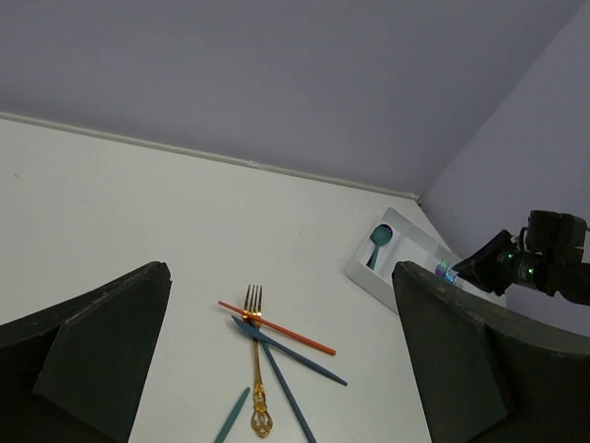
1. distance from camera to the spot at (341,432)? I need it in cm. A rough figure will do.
48
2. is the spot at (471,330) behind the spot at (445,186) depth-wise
nope
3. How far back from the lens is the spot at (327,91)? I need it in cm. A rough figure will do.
80
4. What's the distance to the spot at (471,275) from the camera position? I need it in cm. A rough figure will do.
67
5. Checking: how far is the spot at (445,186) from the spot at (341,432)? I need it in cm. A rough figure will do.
82
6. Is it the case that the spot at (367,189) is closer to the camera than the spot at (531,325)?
nope
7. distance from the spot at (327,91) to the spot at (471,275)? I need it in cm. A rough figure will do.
46
